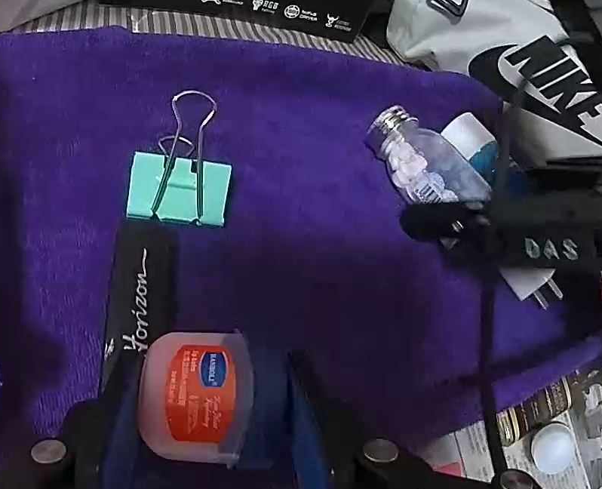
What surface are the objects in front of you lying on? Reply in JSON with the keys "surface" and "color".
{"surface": "cloth", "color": "purple"}
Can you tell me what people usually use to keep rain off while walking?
An umbrella
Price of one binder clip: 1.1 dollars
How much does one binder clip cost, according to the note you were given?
1.1 dollars
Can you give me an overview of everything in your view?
I see a purple cloth with a teal binder clip, a dark item marked 'Horizon', and a small clear container with an orange-red label near my gripper. To the right are a small clear bottle with a metallic cap and pale contents, and a white object with two metal prongs. A white item with a black Nike logo sits in the upper right corner, and striped fabric shows along the top edge.
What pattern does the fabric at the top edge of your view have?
It has light and dark stripes.
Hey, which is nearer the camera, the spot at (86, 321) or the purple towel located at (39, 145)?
the spot at (86, 321)
